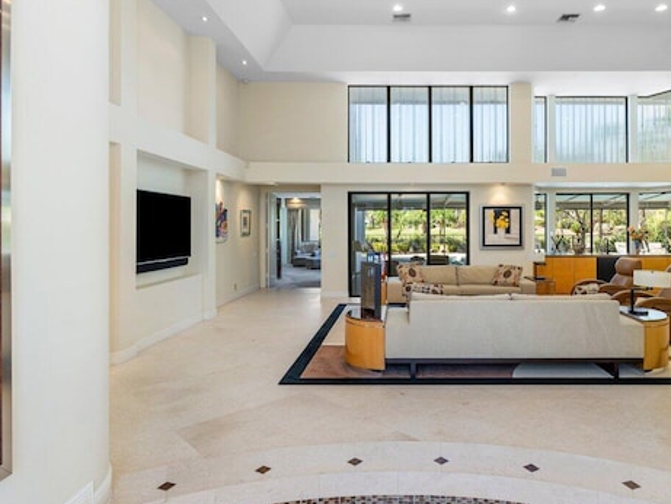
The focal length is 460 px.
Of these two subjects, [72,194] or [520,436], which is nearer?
[72,194]

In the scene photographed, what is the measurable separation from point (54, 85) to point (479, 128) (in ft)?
31.5

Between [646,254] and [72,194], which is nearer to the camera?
[72,194]

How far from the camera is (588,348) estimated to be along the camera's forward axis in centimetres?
456

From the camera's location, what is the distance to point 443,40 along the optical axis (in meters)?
9.07

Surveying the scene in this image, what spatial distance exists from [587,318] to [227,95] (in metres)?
8.26

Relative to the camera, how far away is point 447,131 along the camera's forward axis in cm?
1056

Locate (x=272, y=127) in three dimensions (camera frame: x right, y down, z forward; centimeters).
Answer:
(-140, -288, 1063)

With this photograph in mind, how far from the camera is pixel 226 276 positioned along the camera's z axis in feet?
31.7

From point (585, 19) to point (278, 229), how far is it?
925 cm

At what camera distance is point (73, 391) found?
2.58 metres

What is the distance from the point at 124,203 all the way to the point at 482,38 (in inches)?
294

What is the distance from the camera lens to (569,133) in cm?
1061

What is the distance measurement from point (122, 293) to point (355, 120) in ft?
22.4

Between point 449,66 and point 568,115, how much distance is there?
369cm

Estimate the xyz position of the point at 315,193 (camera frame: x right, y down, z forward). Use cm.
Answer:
(-48, -152, 1170)

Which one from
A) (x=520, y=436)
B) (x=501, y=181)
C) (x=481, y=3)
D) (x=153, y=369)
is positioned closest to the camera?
(x=520, y=436)

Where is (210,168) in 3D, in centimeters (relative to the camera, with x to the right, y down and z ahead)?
(-210, -145, 805)

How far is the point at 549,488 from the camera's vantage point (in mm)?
2684

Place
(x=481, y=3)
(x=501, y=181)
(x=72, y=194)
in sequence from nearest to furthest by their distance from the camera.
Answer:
(x=72, y=194)
(x=481, y=3)
(x=501, y=181)

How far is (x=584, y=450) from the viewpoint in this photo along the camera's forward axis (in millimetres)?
3103

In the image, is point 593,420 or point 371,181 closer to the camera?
point 593,420

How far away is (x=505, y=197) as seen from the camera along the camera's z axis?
1015 cm
